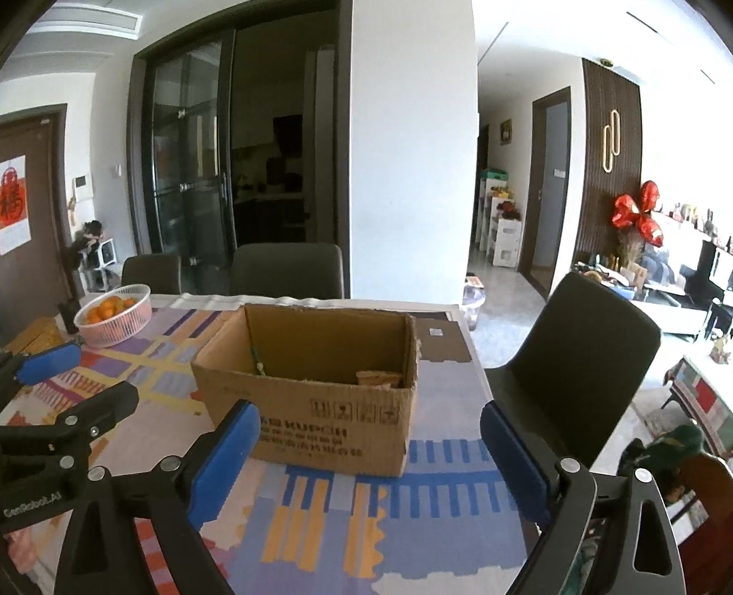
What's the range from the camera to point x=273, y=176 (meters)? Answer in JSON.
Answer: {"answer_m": 3.38}
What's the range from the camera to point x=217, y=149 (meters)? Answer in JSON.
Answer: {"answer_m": 1.43}
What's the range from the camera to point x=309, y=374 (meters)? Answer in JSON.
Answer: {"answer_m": 0.43}
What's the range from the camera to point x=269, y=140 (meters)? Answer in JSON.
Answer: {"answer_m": 3.16}
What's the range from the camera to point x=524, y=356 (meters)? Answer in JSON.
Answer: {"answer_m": 0.77}
